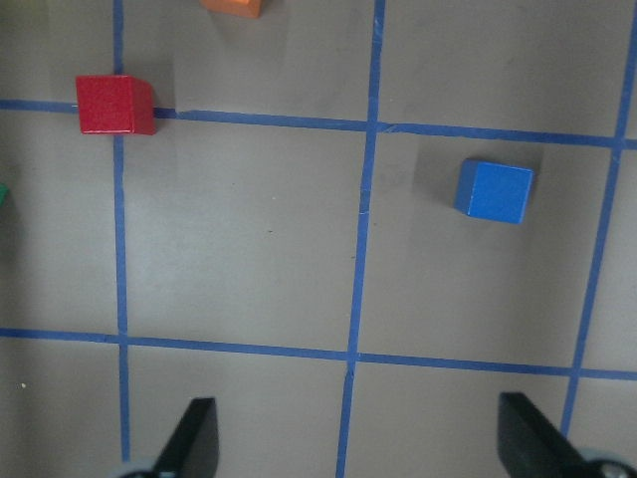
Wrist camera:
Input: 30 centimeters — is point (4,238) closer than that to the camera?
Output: No.
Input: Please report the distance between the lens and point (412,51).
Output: 43.1 centimeters.
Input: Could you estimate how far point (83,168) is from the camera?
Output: 46.0 centimeters.
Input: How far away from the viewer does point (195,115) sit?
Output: 44.8 centimeters.
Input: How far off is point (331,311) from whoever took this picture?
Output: 48.4 centimeters.
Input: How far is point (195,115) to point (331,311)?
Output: 23.9 centimeters.
